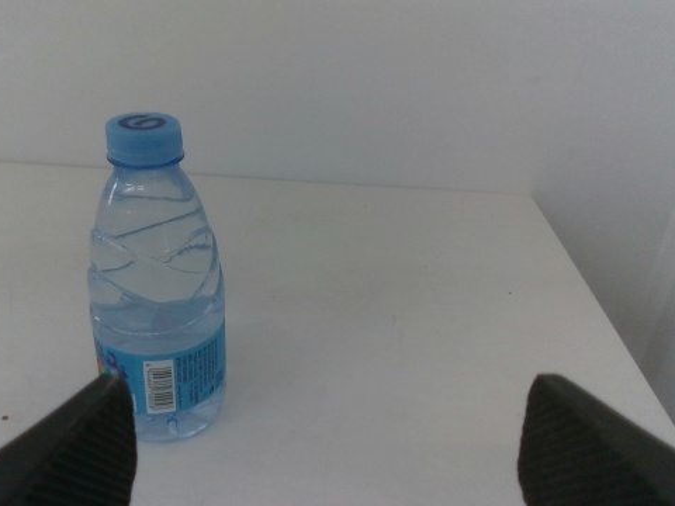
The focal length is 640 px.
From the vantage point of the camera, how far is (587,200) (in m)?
0.667

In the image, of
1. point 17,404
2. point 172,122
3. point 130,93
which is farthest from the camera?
point 130,93

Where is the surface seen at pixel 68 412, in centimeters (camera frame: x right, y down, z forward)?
(-4.1, 2.4, 9.5)

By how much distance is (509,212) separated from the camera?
62.9 cm

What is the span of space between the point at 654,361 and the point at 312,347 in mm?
450

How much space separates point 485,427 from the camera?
0.371m

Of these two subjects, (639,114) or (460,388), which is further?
(639,114)

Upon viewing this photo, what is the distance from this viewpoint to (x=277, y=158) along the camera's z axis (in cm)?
64.2

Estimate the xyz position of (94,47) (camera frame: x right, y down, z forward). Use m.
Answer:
(-0.226, -0.192, 0.582)

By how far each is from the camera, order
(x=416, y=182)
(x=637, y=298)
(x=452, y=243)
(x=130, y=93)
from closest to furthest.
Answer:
(x=452, y=243) → (x=130, y=93) → (x=416, y=182) → (x=637, y=298)

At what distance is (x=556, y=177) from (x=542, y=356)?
27.4cm

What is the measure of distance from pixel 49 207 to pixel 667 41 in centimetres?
56.5

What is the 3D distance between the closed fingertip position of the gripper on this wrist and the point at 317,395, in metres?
0.264

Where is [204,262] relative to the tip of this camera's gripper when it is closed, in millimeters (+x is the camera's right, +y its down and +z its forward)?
(-62, -27, 180)

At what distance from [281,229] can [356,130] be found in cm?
14.2

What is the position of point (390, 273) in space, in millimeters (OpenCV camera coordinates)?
(42, 16, 507)

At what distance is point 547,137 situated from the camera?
24.87 inches

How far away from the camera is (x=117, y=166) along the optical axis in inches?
10.19

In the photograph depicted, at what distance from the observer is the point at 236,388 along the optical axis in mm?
374

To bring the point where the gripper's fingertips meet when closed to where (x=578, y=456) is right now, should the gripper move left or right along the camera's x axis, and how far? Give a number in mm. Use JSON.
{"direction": "right", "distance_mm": 38}

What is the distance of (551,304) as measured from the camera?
0.494 metres

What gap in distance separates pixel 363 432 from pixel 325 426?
2.1 centimetres

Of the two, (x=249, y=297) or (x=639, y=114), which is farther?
(x=639, y=114)

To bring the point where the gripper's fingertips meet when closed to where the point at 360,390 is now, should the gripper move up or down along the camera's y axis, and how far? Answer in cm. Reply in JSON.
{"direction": "down", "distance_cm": 5.1}

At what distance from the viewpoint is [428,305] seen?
47.4cm

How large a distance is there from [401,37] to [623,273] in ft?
1.172
